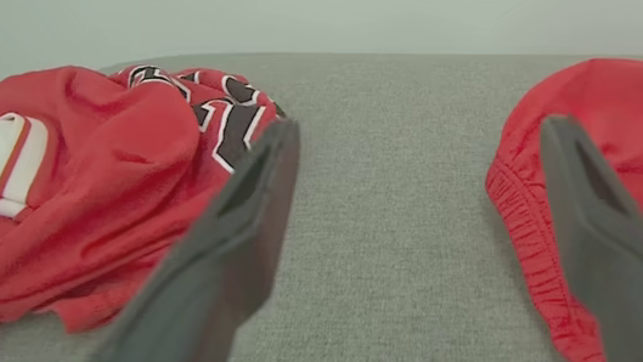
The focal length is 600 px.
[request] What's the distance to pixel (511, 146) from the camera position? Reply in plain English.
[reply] Somewhere near 27.8 cm.
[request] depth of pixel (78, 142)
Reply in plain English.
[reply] Approximately 32.7 cm.
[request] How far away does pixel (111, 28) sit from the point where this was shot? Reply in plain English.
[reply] 69.3 cm from the camera.
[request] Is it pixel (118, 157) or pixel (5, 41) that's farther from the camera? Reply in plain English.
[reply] The farther one is pixel (5, 41).
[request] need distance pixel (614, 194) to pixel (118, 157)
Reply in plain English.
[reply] I get 23.3 cm.
